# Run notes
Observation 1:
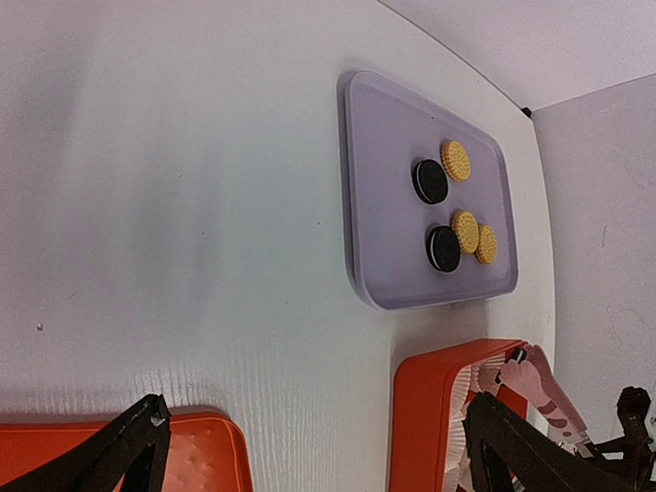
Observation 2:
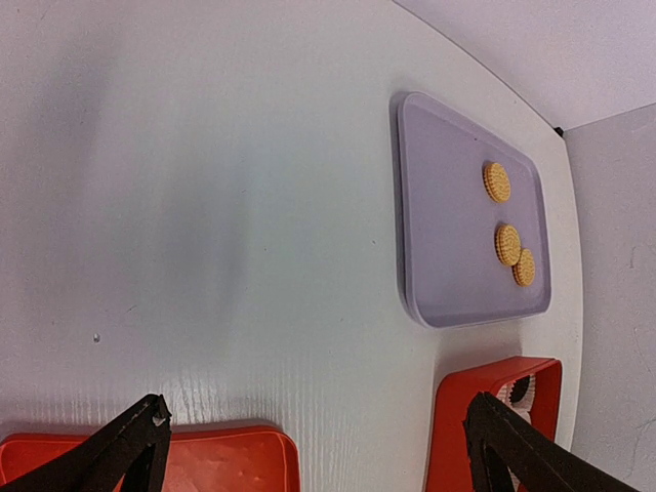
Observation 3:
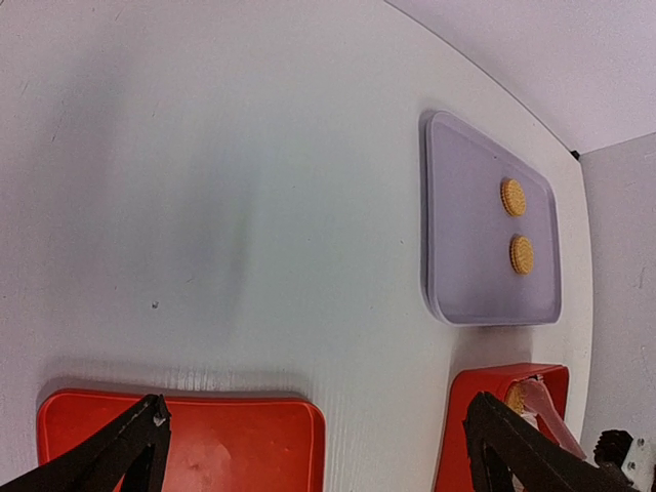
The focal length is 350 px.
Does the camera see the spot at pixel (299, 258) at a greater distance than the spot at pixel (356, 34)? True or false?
False
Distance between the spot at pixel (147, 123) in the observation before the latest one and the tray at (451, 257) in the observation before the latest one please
It comes to 27.4 cm.
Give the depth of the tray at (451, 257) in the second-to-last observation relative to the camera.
Maybe 31.1 cm.
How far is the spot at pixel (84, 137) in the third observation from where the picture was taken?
Approximately 18.0 cm.
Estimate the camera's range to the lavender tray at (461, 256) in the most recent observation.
Estimated at 32.9 cm.
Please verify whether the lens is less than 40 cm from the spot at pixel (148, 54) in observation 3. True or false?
True
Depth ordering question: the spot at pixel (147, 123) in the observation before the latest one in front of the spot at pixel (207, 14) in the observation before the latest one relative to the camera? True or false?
True
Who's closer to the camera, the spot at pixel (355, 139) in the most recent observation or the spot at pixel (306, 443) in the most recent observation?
The spot at pixel (306, 443) in the most recent observation is closer to the camera.
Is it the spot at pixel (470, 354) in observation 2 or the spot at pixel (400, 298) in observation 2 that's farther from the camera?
The spot at pixel (470, 354) in observation 2.
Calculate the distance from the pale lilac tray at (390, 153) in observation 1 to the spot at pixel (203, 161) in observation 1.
~17.8 cm
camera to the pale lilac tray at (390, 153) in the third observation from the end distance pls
It's about 31.6 cm away.
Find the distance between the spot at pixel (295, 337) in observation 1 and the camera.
Somewhere near 23.7 cm.
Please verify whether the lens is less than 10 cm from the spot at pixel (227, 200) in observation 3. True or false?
False
